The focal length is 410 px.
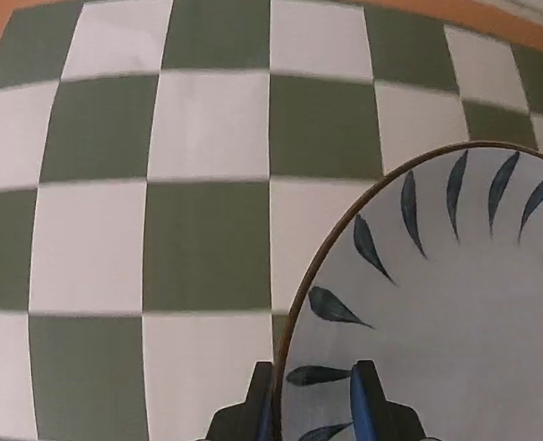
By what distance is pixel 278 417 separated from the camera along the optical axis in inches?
3.79

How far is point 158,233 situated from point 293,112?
0.114 metres

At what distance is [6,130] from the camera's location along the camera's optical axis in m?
0.233

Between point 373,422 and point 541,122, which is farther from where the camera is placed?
point 541,122

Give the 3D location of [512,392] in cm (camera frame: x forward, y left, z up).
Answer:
(13.1, -9.6, -6.7)

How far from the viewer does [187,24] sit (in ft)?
0.877

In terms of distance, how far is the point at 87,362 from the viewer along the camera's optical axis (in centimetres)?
20.3

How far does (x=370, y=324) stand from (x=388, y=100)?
0.196m

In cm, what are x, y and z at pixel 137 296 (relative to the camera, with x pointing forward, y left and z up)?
(21.7, 7.6, -4.1)

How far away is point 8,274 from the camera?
21.0 cm

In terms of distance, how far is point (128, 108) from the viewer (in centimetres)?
24.5

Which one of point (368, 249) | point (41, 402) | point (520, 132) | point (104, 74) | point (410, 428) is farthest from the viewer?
point (520, 132)

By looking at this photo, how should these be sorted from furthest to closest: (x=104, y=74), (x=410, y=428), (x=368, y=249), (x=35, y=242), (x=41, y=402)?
(x=104, y=74) → (x=35, y=242) → (x=41, y=402) → (x=368, y=249) → (x=410, y=428)

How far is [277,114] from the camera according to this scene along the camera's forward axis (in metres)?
0.255

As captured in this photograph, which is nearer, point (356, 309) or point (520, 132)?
point (356, 309)

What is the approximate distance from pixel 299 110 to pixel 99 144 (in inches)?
5.10

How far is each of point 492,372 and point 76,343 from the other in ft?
0.694

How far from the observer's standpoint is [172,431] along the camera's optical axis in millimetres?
198

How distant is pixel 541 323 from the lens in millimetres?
137

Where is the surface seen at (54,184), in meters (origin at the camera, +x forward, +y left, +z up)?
(0.227, 0.135, 0.025)

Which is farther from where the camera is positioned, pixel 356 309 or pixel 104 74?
pixel 104 74

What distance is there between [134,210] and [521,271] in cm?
20.2

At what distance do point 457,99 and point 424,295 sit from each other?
0.700 ft
